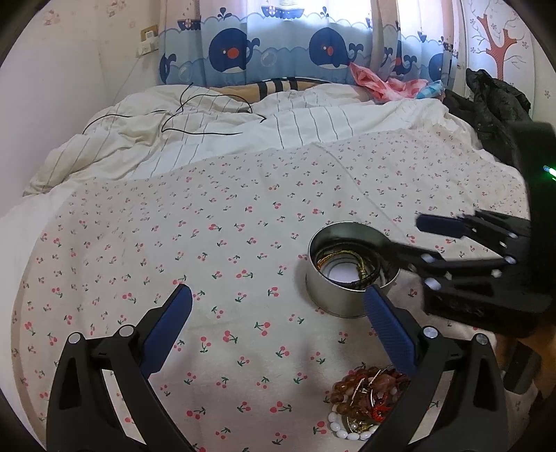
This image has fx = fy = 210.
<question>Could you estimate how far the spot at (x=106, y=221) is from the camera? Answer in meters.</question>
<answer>0.329 m</answer>
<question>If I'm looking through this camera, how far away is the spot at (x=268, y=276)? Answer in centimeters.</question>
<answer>24.0 cm</answer>
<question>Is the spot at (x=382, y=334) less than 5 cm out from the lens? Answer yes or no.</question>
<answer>no</answer>
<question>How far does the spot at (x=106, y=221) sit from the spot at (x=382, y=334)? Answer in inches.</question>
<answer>18.2 in</answer>
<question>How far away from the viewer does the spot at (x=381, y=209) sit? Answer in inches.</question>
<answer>12.1 in</answer>
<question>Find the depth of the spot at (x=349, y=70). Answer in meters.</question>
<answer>0.832 m</answer>
